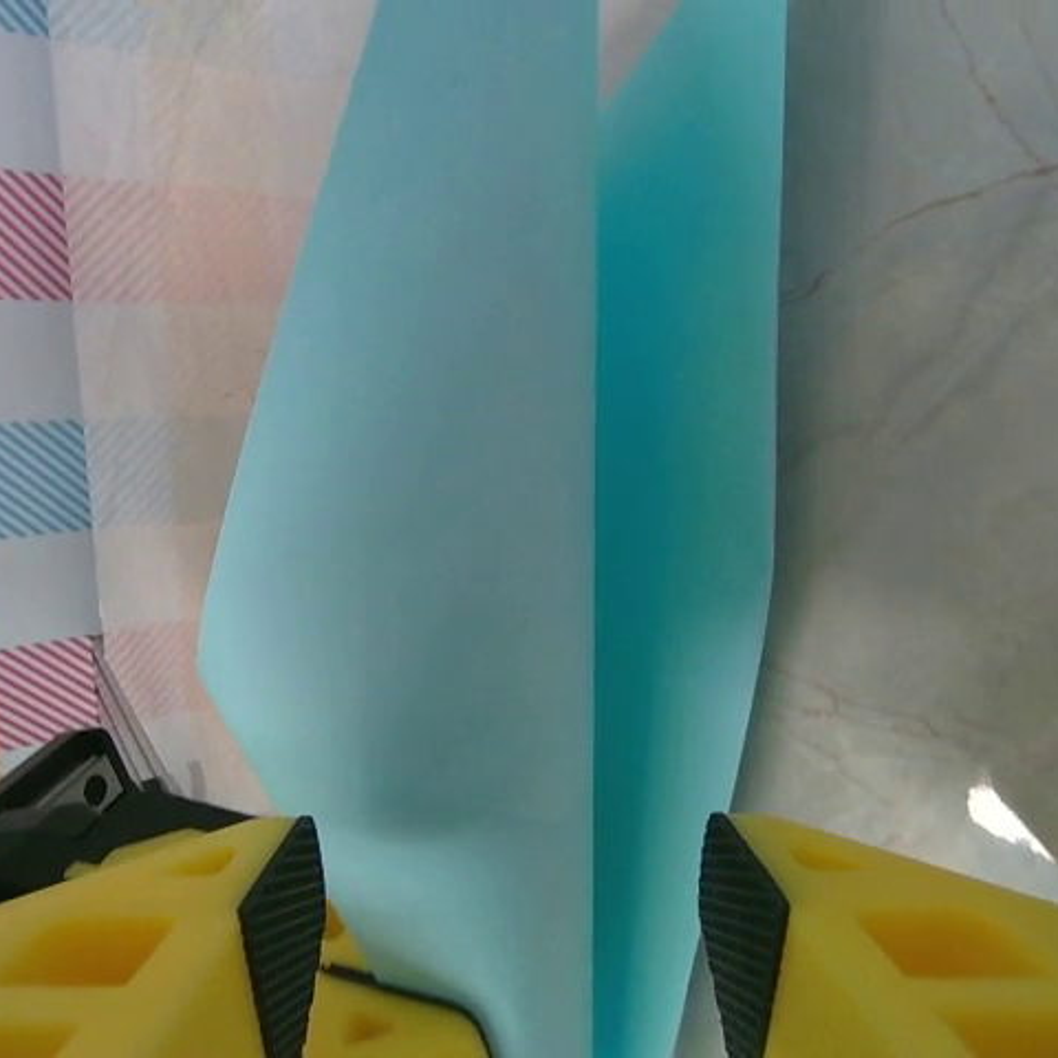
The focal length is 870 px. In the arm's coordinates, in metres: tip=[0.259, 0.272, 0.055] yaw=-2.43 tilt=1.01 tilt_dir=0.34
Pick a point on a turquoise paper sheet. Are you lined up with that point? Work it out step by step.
Turquoise paper sheet: pixel (494, 688)
Where the gripper would land if it went straight down: (590, 829)
Offset right in the picture ≈ -0.006 m
Offset up in the picture ≈ 0.017 m
Picture right, in the arm's axes = (cos(yaw), sin(yaw)) = (cos(-2.43), sin(-2.43)) = (-0.757, -0.653)
Picture up, in the arm's axes = (-sin(yaw), cos(yaw)) = (0.653, -0.757)
Move = offset right * picture right + offset up * picture up = -0.006 * (-0.757, -0.653) + 0.017 * (0.653, -0.757) = (0.016, -0.009) m
New position = tip + move = (0.259, 0.272) + (0.016, -0.009) = (0.275, 0.263) m
Distance to move = sqrt(0.016^2 + (-0.009)^2) = 0.018 m
Lined up (within 0.02 m)? 0.018 < 0.02, so yes
